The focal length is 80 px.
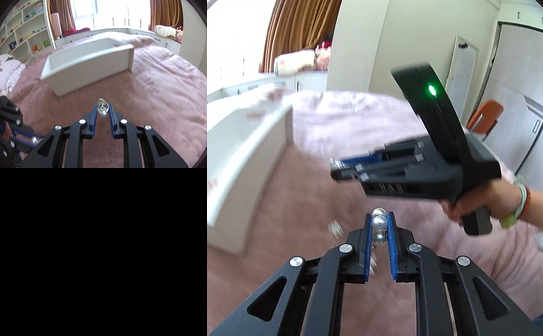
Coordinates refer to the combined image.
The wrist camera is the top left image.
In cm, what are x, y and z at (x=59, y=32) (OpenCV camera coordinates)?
(-89.1, -109.0, 115.8)

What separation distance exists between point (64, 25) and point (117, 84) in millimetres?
1866

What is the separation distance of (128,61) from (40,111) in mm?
363

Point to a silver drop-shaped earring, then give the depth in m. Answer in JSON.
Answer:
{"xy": [102, 106], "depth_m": 0.115}

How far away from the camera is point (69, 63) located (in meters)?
0.18

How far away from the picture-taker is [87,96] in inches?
9.10

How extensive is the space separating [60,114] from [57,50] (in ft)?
2.87

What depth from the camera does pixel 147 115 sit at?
0.17 metres

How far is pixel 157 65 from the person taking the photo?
1.031ft

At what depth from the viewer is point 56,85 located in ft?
0.65

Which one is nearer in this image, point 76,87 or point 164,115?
point 164,115

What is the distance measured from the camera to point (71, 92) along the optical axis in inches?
9.74

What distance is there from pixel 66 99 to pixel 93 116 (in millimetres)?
175

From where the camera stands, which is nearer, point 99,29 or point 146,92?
point 146,92

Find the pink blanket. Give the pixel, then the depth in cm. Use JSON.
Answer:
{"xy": [161, 93], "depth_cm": 20.8}

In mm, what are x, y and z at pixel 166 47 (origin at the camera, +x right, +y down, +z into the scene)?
(1199, -727, 1019)

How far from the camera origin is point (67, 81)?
0.693 feet

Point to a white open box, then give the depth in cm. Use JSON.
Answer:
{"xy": [89, 64], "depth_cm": 20.7}

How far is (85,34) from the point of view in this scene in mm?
1312

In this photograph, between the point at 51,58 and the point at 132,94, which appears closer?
the point at 132,94
